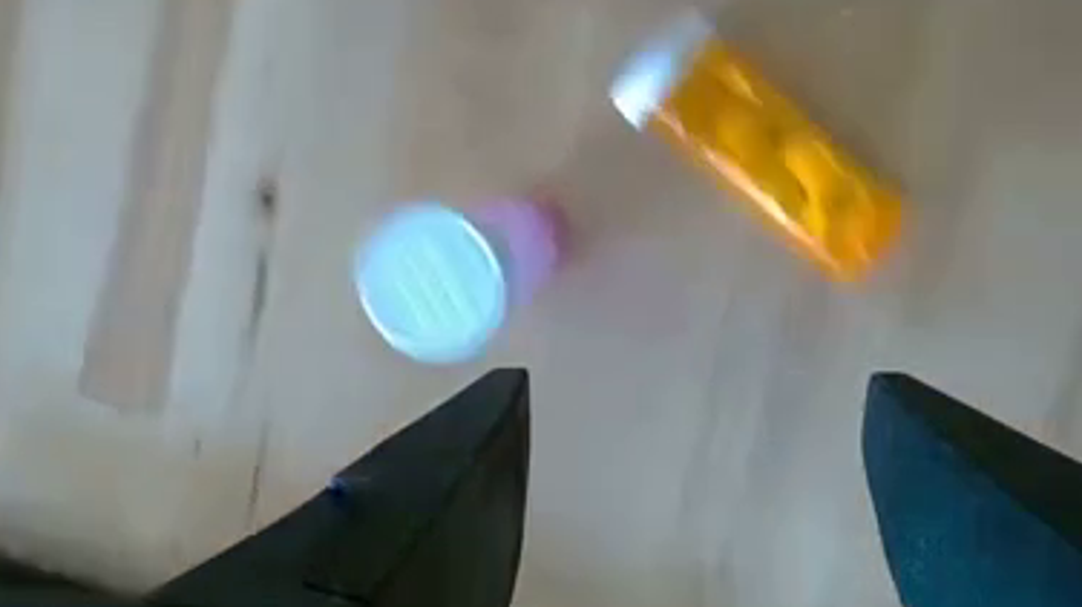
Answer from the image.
A pointer held at the white cap @ 430,271 should indicate the small orange white-capped medicine bottle @ 692,90. Which way in the image does it aim horizontally, right or left? Answer: right
If the white cap @ 430,271 shifted slightly left in the frame, would the horizontal distance between the white cap @ 430,271 and the small orange white-capped medicine bottle @ 692,90 shrink? Answer: no
